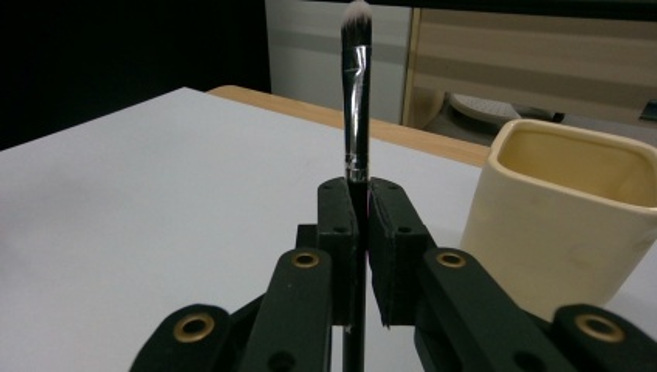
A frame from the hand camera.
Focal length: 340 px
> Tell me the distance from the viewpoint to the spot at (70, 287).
24.9 cm
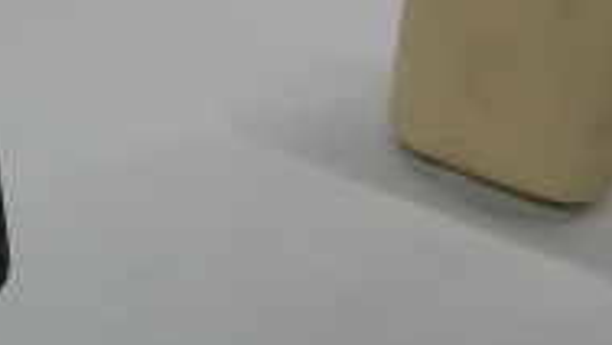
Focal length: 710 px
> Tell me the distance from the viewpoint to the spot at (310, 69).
30.6 cm
